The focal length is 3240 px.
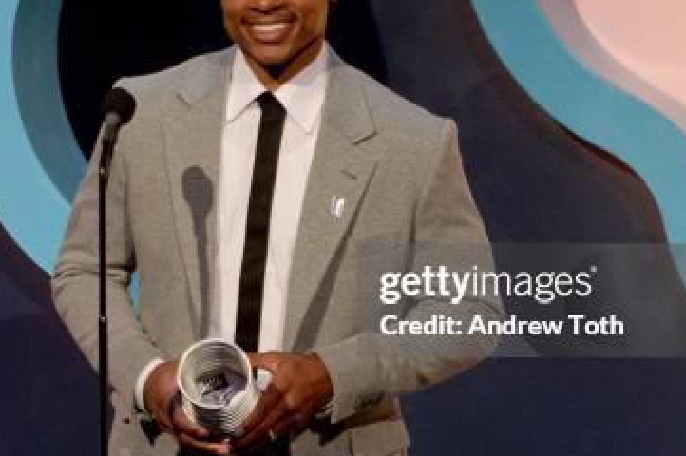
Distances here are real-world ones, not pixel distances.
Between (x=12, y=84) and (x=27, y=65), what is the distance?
127mm

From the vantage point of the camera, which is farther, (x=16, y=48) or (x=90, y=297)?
(x=16, y=48)

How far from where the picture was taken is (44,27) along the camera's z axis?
25.8 ft

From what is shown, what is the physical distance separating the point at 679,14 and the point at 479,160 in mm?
624

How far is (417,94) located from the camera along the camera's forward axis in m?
7.92

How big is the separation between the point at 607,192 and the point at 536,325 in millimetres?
376

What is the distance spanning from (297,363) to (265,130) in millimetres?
732

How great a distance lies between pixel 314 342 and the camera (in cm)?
572

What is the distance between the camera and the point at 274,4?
5981mm

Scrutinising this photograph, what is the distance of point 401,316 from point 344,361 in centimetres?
23

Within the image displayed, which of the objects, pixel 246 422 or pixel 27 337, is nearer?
pixel 246 422

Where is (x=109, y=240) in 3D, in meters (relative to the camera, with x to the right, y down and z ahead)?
(-0.43, 0.02, 5.89)

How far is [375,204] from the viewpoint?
581 centimetres

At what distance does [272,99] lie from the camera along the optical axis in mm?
6027

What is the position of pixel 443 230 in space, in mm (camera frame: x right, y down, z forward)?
(179, 5, 5762)

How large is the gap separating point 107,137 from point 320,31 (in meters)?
0.93

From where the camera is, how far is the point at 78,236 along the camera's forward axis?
5.92 meters

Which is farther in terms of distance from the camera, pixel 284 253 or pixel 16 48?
pixel 16 48

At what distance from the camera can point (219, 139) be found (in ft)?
19.6

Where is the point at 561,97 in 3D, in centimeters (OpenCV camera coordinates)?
(51, -30, 759)

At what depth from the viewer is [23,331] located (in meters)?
7.99
